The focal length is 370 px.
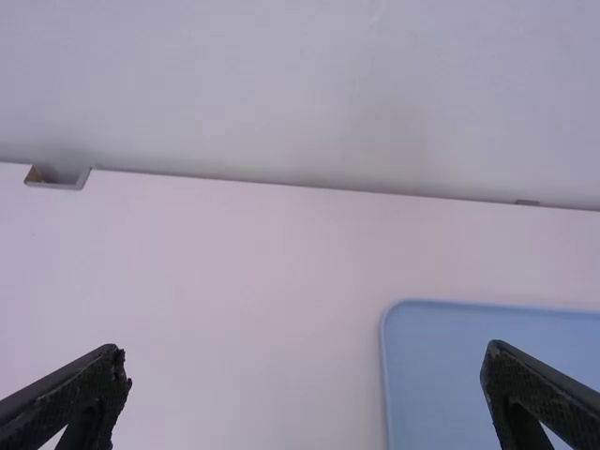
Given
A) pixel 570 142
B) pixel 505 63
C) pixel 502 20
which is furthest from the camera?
pixel 570 142

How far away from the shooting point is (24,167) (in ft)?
1.375

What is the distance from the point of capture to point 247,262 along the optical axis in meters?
0.380

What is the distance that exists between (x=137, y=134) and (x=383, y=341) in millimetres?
345

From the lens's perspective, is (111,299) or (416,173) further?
(416,173)

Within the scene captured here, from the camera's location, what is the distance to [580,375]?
1.131 ft

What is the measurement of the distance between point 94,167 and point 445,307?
442 mm

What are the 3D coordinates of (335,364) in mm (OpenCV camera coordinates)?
(31, 122, 332)

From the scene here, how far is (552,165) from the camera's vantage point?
431 mm

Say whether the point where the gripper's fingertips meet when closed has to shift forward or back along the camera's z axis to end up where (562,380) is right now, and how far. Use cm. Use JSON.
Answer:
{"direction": "back", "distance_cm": 2.5}

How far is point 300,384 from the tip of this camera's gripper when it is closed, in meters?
0.246

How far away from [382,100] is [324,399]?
288mm

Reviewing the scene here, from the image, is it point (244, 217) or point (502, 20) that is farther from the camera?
point (244, 217)

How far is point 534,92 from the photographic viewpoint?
35.6 cm

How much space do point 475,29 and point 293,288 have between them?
28.3cm

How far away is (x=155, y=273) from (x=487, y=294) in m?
0.342

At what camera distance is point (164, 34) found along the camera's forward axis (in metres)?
0.322

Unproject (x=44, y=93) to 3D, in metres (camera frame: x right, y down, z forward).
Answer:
(-0.264, -0.140, 0.374)

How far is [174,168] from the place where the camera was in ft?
1.490

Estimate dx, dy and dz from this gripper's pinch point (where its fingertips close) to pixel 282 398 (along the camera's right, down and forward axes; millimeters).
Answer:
(-16, 109, 217)

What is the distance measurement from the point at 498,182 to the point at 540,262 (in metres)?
0.108

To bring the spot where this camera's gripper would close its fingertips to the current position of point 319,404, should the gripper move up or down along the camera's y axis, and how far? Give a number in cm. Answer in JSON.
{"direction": "down", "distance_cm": 11.4}

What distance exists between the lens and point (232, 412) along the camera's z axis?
302 millimetres

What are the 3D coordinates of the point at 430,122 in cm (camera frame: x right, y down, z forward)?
(13.7, -11.4, 38.8)

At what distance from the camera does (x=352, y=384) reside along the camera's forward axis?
323 mm

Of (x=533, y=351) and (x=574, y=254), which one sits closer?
(x=533, y=351)

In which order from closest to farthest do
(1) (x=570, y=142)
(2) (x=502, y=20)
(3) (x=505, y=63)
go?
(2) (x=502, y=20), (3) (x=505, y=63), (1) (x=570, y=142)
